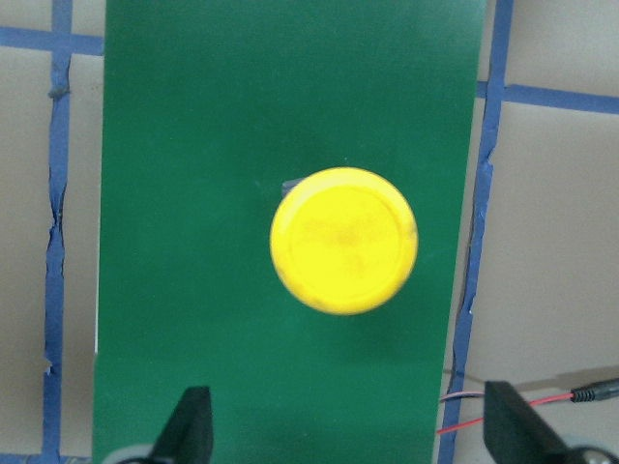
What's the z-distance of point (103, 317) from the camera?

18.3 centimetres or so.

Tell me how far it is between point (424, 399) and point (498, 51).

Just about 19.4 centimetres.

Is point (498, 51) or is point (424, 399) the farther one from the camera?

Farther: point (498, 51)

